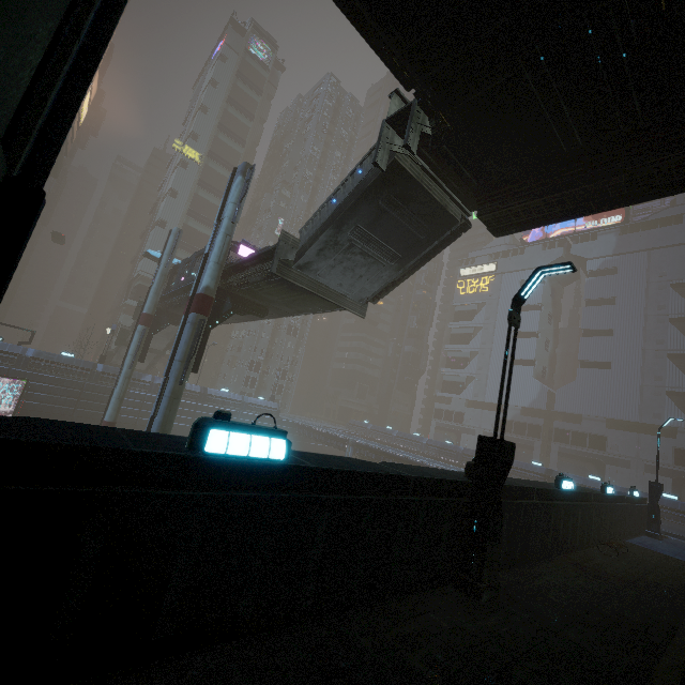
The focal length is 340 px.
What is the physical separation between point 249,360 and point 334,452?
22.6 metres

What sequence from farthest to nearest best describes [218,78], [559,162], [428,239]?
[218,78], [428,239], [559,162]

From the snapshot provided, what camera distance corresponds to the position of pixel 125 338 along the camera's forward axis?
137 ft

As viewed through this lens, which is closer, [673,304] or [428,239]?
[428,239]

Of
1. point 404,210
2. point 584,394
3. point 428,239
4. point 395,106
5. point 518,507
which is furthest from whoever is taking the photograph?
point 584,394

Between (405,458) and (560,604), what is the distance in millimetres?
30388

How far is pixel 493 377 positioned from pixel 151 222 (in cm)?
7644

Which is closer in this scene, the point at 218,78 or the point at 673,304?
the point at 673,304

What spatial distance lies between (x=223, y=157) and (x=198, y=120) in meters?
8.10

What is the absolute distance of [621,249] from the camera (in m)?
63.4

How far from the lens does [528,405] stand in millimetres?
67312

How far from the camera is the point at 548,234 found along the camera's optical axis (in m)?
74.4

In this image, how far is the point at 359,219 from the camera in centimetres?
1320

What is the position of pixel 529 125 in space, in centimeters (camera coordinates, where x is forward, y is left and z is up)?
(894, -487, 566)

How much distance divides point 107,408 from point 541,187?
104ft

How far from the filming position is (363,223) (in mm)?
13352

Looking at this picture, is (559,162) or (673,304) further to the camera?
(673,304)

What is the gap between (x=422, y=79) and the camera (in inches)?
336

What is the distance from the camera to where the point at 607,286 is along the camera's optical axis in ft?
208

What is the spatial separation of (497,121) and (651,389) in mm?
65366

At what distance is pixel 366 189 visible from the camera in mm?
12242

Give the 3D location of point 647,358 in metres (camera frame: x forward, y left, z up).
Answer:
(56.06, -49.84, -2.54)

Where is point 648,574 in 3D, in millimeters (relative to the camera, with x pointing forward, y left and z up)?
(11297, -10079, -7643)
